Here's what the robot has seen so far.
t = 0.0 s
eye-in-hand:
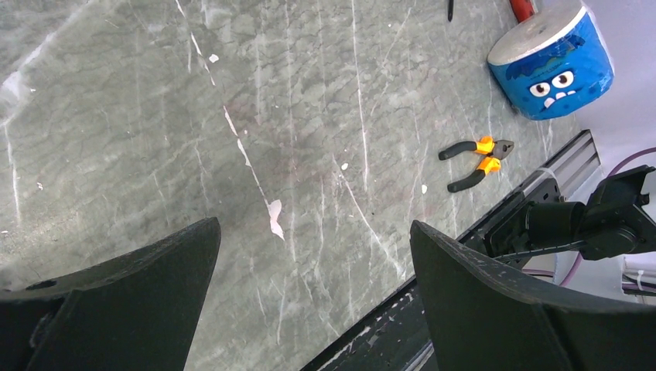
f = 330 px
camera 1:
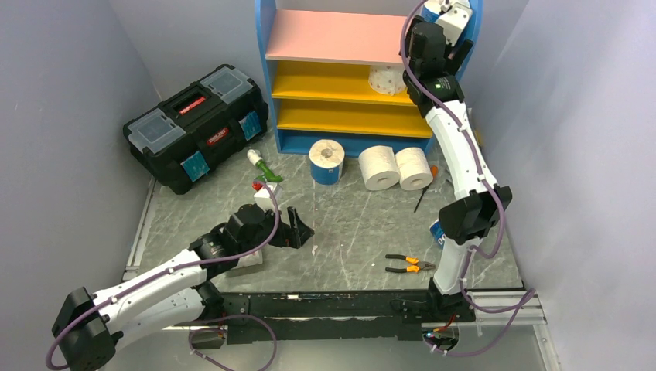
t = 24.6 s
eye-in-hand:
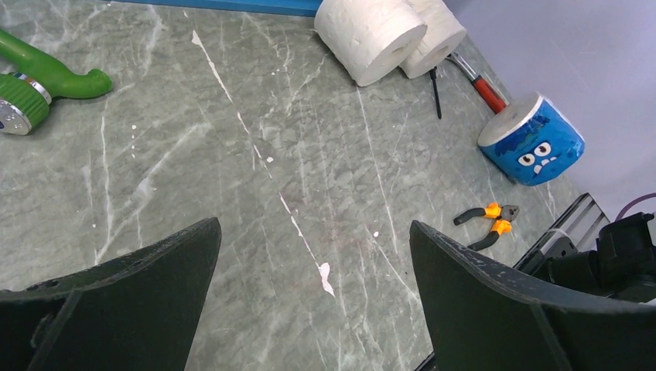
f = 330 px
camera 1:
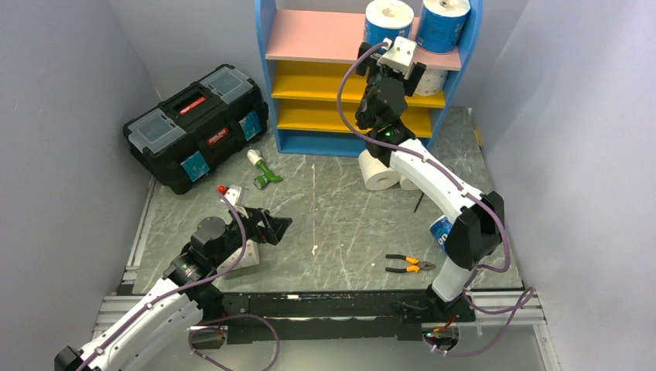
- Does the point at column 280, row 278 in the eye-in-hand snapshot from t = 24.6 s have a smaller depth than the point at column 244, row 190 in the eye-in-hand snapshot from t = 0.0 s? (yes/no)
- No.
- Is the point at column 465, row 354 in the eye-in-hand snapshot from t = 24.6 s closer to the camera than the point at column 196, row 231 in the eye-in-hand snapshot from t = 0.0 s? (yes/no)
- Yes.
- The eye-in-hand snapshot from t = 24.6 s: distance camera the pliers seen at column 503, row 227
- ~467 mm.
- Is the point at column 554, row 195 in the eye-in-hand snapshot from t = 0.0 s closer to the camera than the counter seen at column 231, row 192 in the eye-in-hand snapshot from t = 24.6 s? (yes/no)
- No.
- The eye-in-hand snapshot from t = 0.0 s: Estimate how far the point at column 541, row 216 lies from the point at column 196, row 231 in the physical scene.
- ~450 mm.
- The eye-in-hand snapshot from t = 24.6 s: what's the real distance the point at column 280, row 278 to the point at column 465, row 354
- ~231 mm.
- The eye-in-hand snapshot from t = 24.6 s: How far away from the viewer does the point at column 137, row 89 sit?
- ~315 mm.
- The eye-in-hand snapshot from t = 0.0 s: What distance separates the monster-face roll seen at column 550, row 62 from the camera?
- ~384 mm.
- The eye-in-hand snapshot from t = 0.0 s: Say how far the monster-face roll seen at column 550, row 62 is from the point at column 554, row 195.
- ~215 mm.
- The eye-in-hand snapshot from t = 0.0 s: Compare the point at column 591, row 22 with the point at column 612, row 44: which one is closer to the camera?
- The point at column 591, row 22.
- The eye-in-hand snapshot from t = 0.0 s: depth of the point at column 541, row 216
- ~431 mm.
